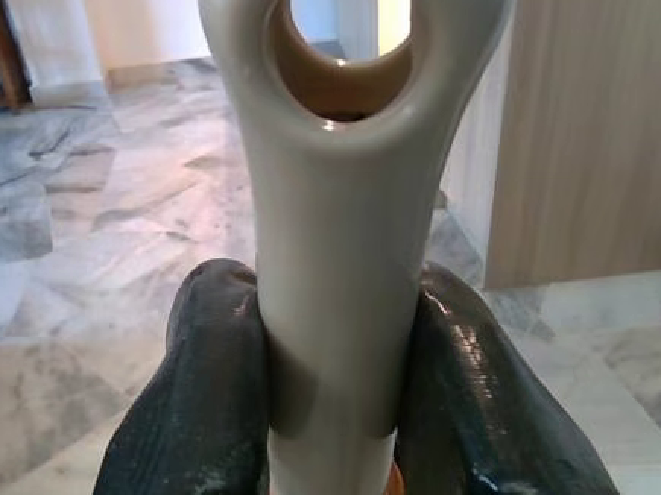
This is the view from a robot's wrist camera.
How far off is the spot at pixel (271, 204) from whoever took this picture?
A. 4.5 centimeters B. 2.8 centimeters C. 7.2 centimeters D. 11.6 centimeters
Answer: C.
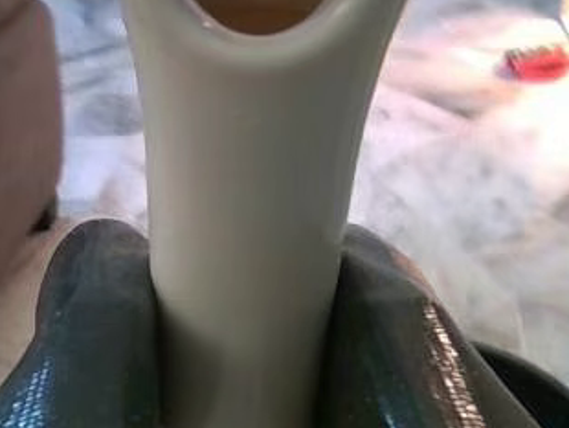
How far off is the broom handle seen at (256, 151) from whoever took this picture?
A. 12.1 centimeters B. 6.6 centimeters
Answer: B.
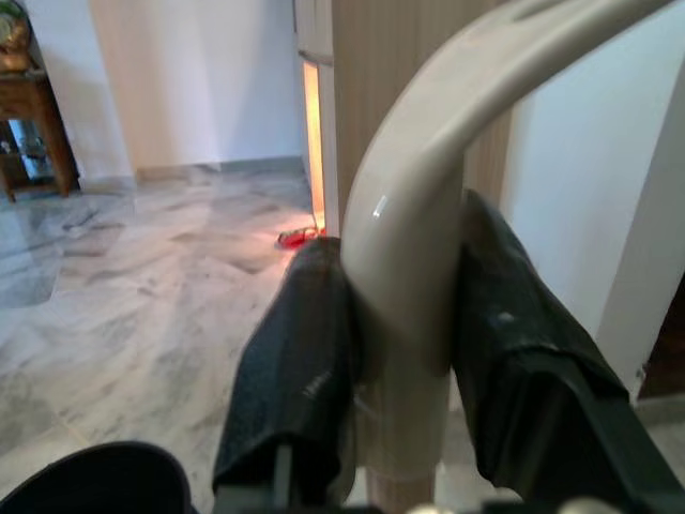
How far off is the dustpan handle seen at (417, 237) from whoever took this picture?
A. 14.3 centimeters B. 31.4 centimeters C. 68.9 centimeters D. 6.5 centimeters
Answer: D.
